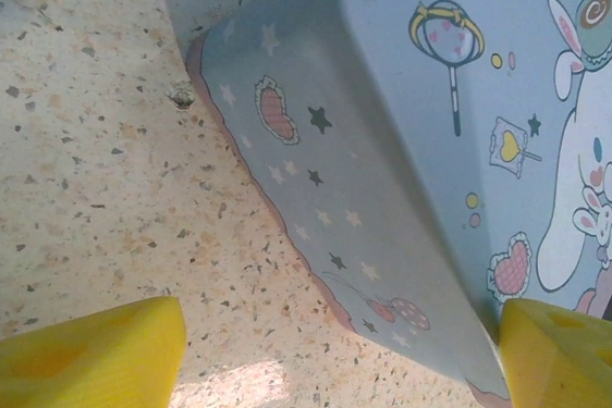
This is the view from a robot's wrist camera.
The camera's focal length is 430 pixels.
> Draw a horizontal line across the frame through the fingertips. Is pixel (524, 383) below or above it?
below
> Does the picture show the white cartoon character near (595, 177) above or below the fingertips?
above
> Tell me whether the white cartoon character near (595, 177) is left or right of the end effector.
right
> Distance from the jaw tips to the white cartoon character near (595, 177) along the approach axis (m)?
0.045m
